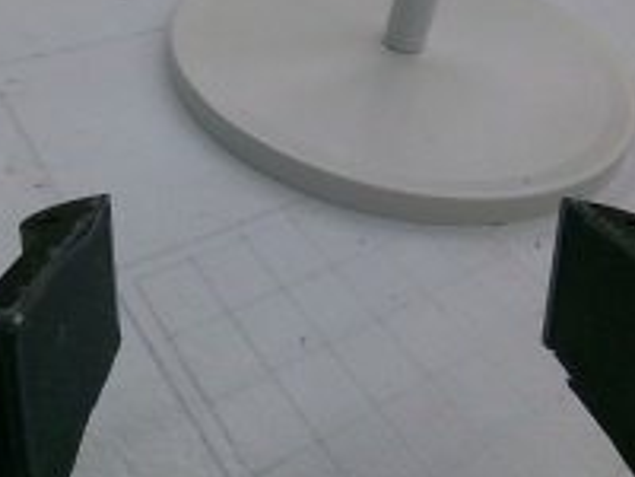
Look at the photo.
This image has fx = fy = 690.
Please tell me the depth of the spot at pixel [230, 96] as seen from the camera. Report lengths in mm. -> That's 268 mm.
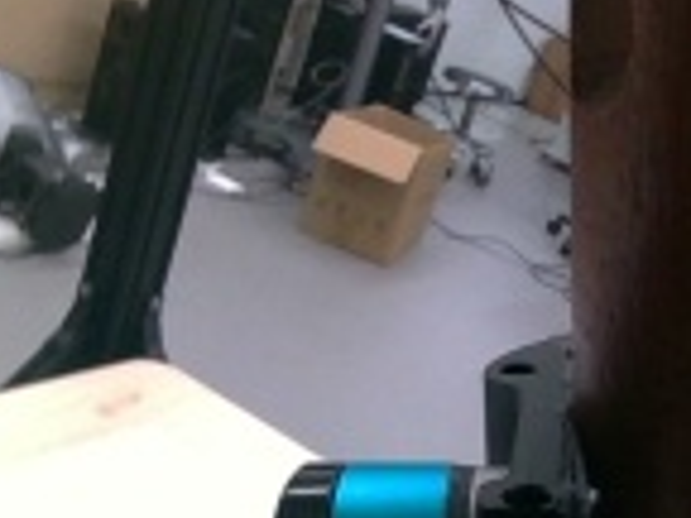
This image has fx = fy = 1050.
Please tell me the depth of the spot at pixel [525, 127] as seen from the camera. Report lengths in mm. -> That's 5164 mm.
